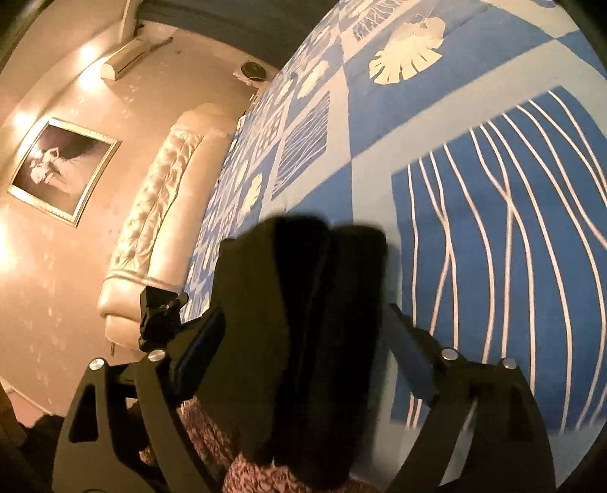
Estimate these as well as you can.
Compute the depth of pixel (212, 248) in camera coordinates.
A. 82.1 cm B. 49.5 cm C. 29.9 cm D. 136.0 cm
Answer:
A. 82.1 cm
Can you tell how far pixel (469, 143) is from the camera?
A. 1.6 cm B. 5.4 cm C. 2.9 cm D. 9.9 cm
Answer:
D. 9.9 cm
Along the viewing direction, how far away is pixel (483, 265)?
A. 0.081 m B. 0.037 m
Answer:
A. 0.081 m
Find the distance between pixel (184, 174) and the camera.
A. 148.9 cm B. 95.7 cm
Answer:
A. 148.9 cm
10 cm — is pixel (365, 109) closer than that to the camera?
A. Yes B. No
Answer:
B. No
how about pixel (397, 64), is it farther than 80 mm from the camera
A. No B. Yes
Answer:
B. Yes
